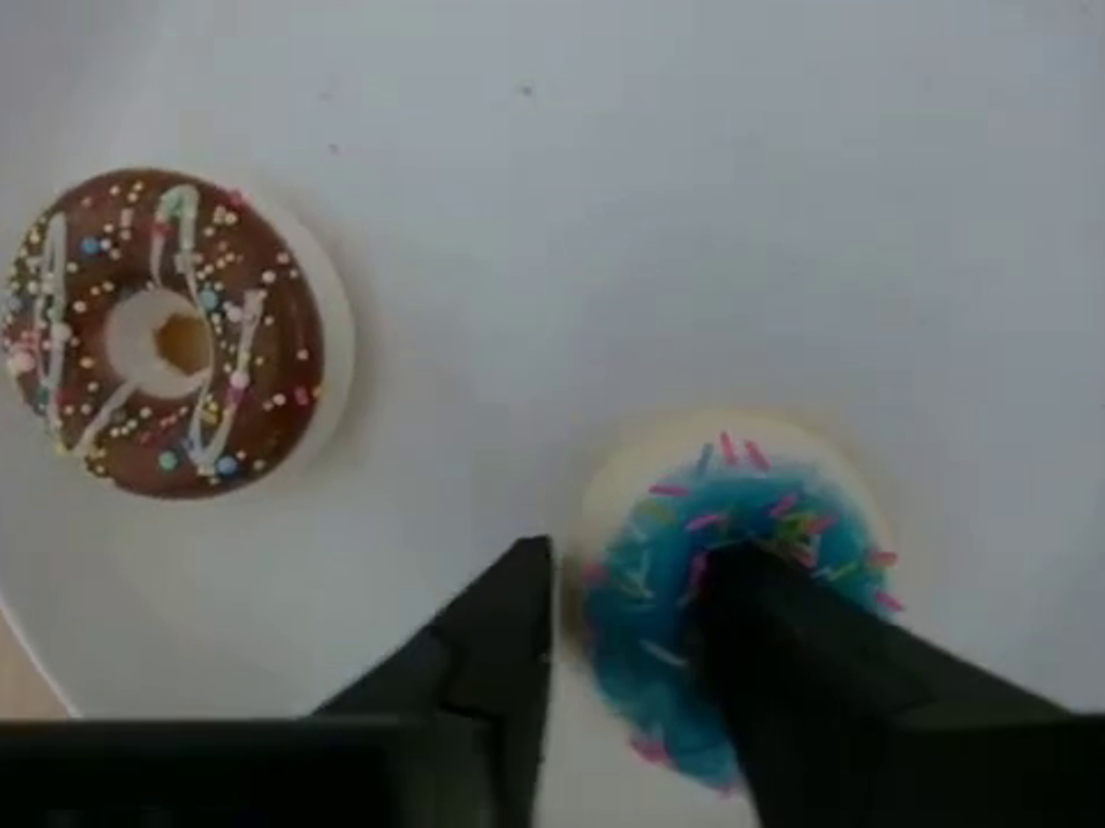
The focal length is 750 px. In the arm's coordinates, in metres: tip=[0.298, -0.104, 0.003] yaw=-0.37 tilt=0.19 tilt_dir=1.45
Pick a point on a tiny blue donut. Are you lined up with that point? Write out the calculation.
Tiny blue donut: at (648, 603)
Where the gripper would land: (620, 551)
Gap right in the picture ≈ 0.003 m
Gap up in the picture ≈ -0.002 m
Picture right, in the arm's axes = (cos(yaw), sin(yaw)) = (cos(-0.37), sin(-0.37)) = (0.932, -0.362)
Picture up, in the arm's axes = (-sin(yaw), cos(yaw)) = (0.362, 0.932)
Move = gap right * picture right + gap up * picture up = 0.003 * (0.932, -0.362) + (-0.002) * (0.362, 0.932) = (0.002, -0.003) m
New position = tip + move = (0.298, -0.104) + (0.002, -0.003) = (0.300, -0.107) m
Distance to move = sqrt(0.002^2 + (-0.003)^2) = 0.004 m
Lined up (within 0.02 m)? 0.004 < 0.02, so yes
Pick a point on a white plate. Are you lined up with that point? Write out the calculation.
White plate: at (776, 208)
Where the gripper would land: (620, 551)
Gap right in the picture ≈ 0.022 m
Gap up in the picture ≈ 0.049 m
Picture right, in the arm's axes = (cos(yaw), sin(yaw)) = (cos(-0.37), sin(-0.37)) = (0.932, -0.362)
Picture up, in the arm's axes = (-sin(yaw), cos(yaw)) = (0.362, 0.932)
Move = gap right * picture right + gap up * picture up = 0.022 * (0.932, -0.362) + 0.049 * (0.362, 0.932) = (0.038, 0.038) m
New position = tip + move = (0.298, -0.104) + (0.038, 0.038) = (0.336, -0.066) m
Distance to move = sqrt(0.038^2 + 0.038^2) = 0.054 m
Lined up (within 0.02 m)? 0.054 >= 0.02, so no
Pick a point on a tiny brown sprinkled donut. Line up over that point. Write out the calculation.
Tiny brown sprinkled donut: at (157, 330)
Where the gripper would land: (620, 551)
Gap right in the picture ≈ -0.065 m
Gap up in the picture ≈ 0.033 m
Picture right, in the arm's axes = (cos(yaw), sin(yaw)) = (cos(-0.37), sin(-0.37)) = (0.932, -0.362)
Picture up, in the arm's axes = (-sin(yaw), cos(yaw)) = (0.362, 0.932)
Move = gap right * picture right + gap up * picture up = -0.065 * (0.932, -0.362) + 0.033 * (0.362, 0.932) = (-0.049, 0.054) m
New position = tip + move = (0.298, -0.104) + (-0.049, 0.054) = (0.249, -0.050) m
Distance to move = sqrt((-0.049)^2 + 0.054^2) = 0.073 m
Lined up before the move (within 0.02 m)? 0.073 >= 0.02, so no
